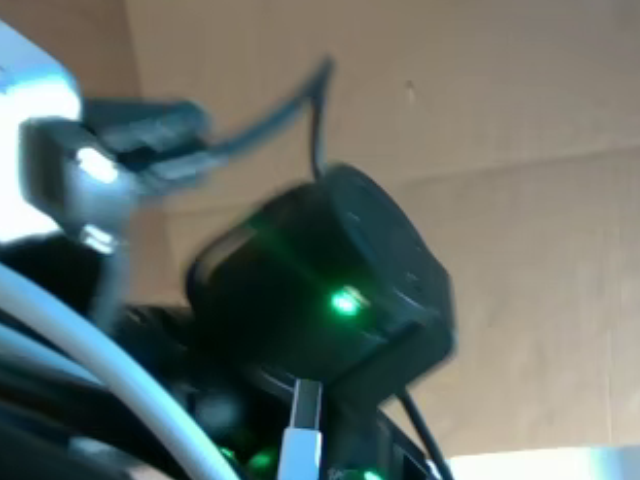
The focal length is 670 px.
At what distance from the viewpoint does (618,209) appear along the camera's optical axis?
33.63 inches

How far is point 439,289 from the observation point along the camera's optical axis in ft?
0.718

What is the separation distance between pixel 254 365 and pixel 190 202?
0.773 metres

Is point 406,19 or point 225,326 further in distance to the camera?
point 406,19

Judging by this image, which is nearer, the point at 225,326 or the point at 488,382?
the point at 225,326

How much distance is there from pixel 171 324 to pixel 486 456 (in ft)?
2.591

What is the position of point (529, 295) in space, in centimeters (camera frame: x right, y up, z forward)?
(27.4, -7.4, 88.4)

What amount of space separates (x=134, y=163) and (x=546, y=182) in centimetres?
77.5

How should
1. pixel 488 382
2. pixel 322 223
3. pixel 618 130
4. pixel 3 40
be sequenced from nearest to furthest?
1. pixel 3 40
2. pixel 322 223
3. pixel 618 130
4. pixel 488 382

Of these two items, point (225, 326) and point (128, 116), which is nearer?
point (128, 116)

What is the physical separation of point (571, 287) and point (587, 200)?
0.371 feet

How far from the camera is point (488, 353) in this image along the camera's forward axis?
900 mm

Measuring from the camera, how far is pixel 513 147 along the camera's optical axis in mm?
861

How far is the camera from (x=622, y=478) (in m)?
3.286

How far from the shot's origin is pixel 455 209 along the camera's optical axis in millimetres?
882

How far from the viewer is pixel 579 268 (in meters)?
0.871

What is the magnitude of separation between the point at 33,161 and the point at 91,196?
15 mm

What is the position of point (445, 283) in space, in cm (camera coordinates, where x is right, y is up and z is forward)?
(4.2, -1.5, 22.7)

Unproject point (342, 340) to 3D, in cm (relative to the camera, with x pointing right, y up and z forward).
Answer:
(0.6, -3.0, 19.8)

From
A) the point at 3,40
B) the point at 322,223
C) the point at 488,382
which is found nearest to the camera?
the point at 3,40

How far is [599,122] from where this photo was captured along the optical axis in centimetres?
84.2

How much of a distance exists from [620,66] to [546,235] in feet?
0.725

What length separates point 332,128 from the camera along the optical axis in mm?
890
